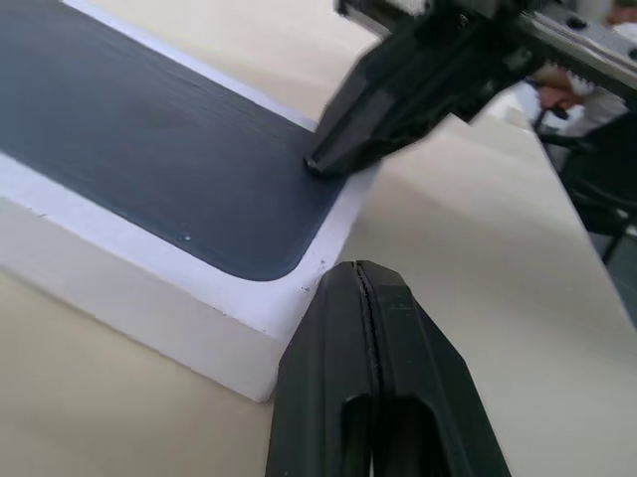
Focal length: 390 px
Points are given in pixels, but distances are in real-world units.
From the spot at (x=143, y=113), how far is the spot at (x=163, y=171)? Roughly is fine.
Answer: Approx. 1 in.
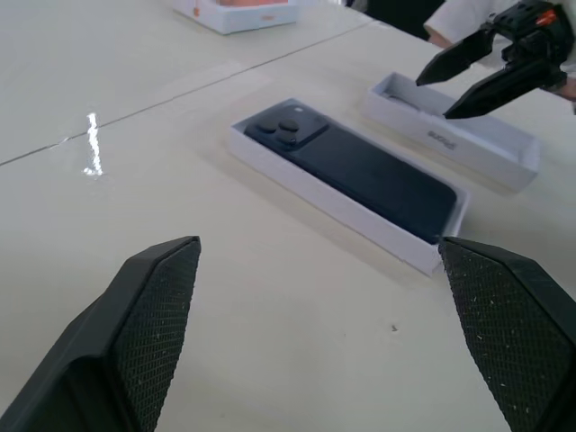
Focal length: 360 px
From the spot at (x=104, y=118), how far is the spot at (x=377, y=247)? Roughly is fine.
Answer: Approx. 9 in.
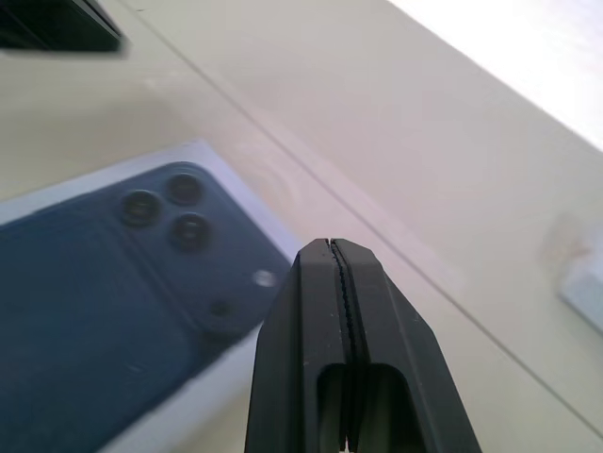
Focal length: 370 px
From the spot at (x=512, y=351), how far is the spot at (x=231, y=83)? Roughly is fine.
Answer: Approx. 11 in.
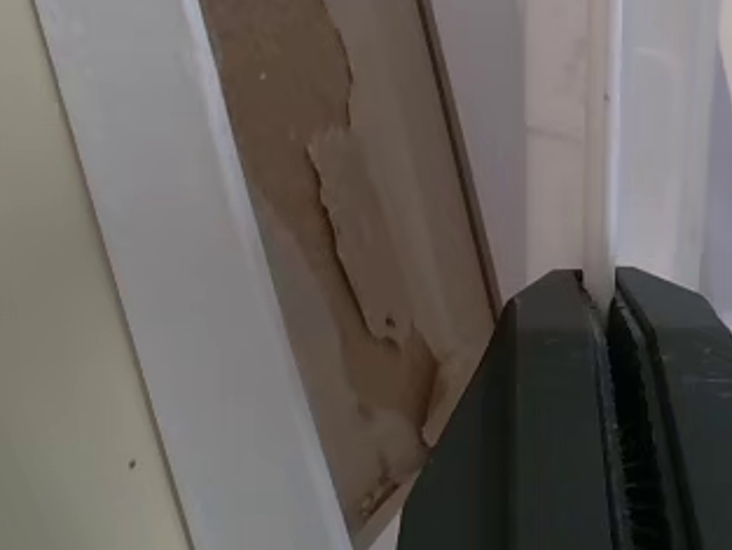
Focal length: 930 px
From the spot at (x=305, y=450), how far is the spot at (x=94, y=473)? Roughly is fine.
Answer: Approx. 1 in.
